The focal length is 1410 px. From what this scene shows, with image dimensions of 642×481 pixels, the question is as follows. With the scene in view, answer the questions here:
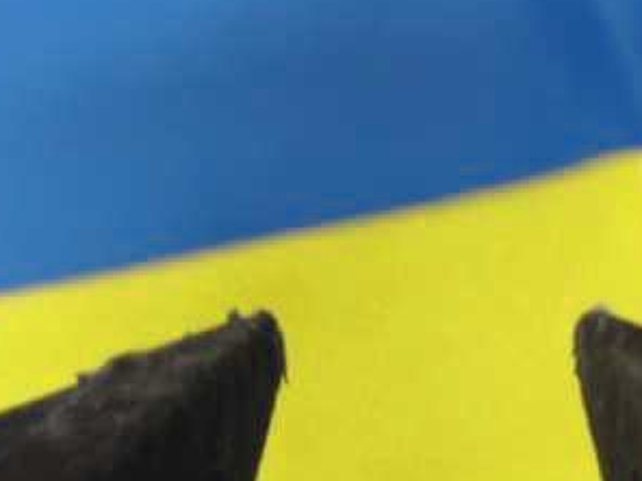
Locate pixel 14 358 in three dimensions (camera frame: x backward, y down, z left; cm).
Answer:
(-37.7, 3.1, 8.0)

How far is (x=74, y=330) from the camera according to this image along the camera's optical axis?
0.381 m

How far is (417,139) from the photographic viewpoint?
419mm

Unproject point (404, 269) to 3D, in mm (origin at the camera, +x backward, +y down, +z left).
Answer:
(-389, 8, -23)

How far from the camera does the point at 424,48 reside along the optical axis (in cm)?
43.6

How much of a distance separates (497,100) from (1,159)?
0.147m

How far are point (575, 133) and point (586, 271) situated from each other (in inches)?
2.01

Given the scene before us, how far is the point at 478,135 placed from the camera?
0.418 metres

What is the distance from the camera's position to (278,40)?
441 mm

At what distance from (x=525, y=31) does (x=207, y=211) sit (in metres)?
0.115

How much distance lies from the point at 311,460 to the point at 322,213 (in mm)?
77

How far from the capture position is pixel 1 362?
0.377 m

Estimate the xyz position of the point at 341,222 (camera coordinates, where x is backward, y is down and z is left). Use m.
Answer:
(-0.404, -0.005, -0.006)

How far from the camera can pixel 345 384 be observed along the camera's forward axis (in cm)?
37.4

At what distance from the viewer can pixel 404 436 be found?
14.44 inches

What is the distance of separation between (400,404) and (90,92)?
14.0 centimetres

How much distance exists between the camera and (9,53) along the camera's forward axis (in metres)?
0.441

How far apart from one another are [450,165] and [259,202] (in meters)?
0.057
